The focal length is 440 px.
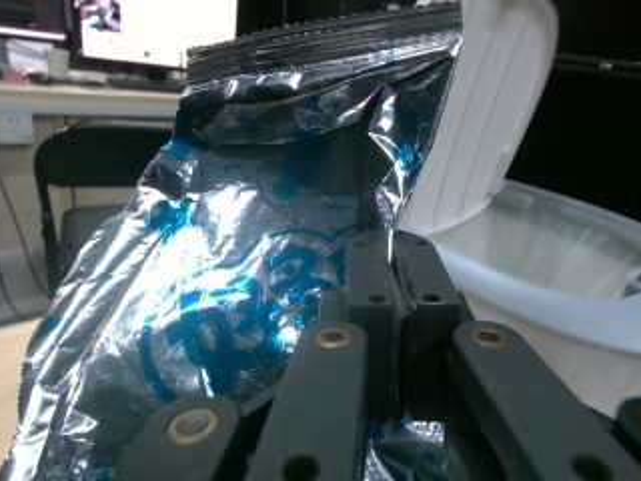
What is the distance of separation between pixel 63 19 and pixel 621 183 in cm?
183.0

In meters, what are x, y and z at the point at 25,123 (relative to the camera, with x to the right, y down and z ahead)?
(-0.855, -0.340, 1.302)

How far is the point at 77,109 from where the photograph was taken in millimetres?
1374

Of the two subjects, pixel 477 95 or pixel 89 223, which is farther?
pixel 89 223

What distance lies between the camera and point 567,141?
1.147 metres

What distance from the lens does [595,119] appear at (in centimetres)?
109.0

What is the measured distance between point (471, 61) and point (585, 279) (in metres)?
0.170

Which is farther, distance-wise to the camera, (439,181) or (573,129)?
(573,129)

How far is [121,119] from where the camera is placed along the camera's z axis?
4.906ft

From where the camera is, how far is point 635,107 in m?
1.020

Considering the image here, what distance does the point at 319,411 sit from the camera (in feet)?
0.185

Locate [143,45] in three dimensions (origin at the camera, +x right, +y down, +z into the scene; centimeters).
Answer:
(-67.9, -75.1, 170.3)

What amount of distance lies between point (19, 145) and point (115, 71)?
566mm

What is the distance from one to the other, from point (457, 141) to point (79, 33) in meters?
1.744

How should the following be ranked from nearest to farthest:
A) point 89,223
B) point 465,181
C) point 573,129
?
point 465,181, point 573,129, point 89,223

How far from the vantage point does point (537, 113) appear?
1196 mm

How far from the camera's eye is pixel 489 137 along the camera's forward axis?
0.291 metres

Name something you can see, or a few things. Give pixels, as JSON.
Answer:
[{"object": "foil bag", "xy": [243, 271]}]
